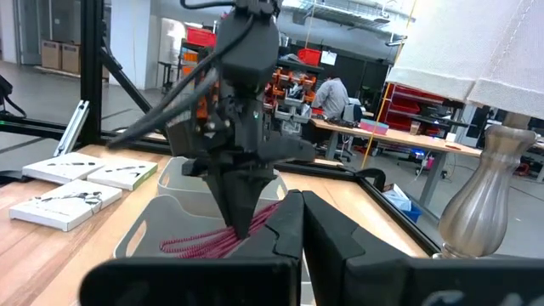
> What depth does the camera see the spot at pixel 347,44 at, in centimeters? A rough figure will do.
467
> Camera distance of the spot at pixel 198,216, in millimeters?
363
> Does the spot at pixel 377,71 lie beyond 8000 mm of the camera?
Nope.
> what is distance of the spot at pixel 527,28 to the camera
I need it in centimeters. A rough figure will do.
18
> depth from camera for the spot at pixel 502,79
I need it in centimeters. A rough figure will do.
18
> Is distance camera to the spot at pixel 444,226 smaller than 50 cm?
Yep.
